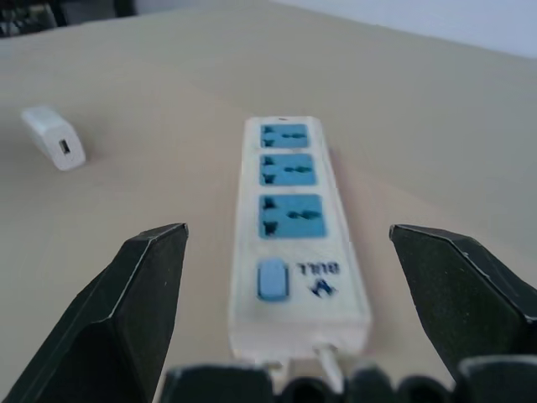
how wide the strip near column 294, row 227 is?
58 mm.

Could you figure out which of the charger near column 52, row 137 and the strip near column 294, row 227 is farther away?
The charger.

